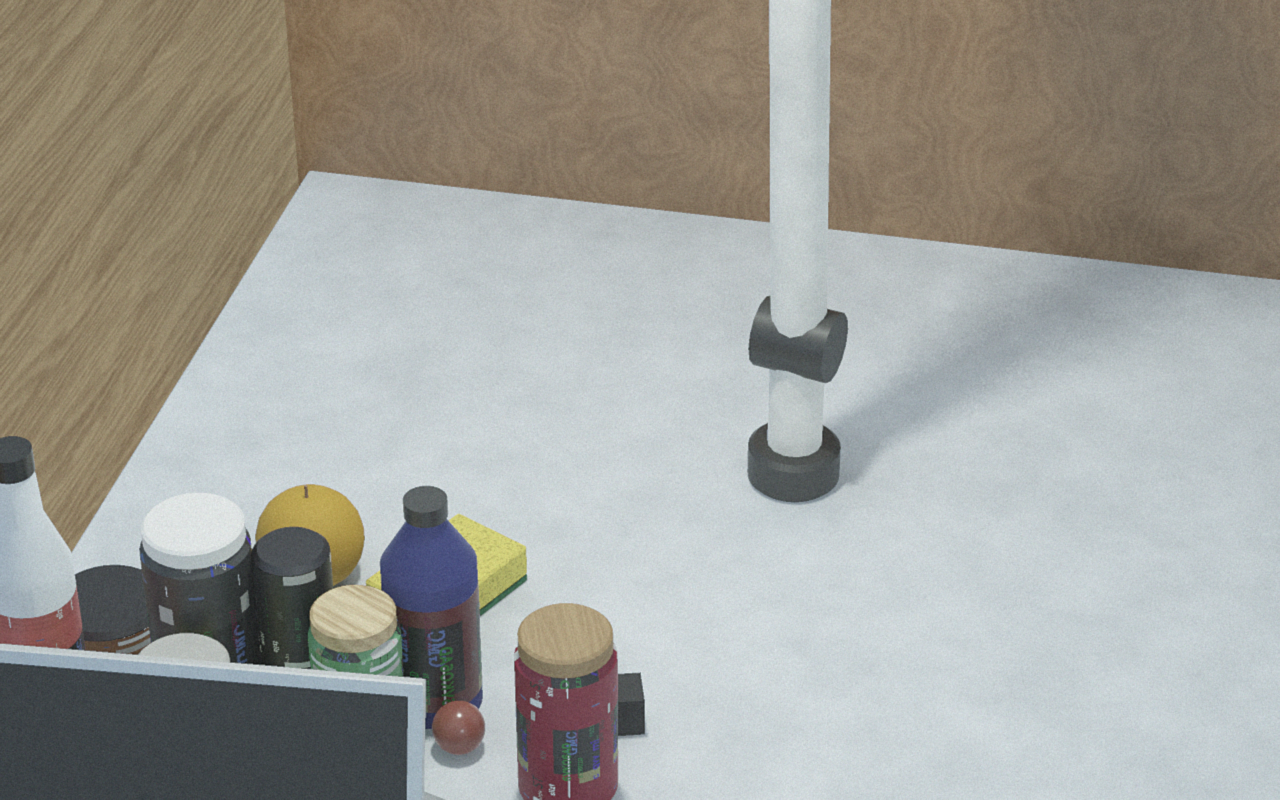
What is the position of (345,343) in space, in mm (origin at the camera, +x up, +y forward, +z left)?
(47, 2344, 244)

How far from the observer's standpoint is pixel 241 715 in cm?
169.6

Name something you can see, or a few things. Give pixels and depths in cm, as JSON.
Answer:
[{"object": "jar", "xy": [200, 573], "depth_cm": 187.3}, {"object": "bottle", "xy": [435, 601], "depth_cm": 188.7}]

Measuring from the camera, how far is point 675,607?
2.060 meters

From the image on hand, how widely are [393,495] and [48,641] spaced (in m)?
0.364

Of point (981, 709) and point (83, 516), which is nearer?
point (981, 709)

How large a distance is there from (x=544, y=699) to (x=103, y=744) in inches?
11.15

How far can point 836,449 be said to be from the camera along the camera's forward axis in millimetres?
2164

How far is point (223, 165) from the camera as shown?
13.448ft

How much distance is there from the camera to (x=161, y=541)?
1873mm

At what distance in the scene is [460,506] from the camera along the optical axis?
7.086ft

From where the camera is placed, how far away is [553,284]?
95.22 inches

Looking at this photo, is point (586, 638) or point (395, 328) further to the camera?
point (395, 328)

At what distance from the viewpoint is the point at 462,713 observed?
1.910 metres

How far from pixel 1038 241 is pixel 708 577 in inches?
21.32

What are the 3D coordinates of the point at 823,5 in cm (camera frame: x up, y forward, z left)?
(26.8, 192.0, -12.5)

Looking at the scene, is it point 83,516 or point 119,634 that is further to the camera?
point 83,516

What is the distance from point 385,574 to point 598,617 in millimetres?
157
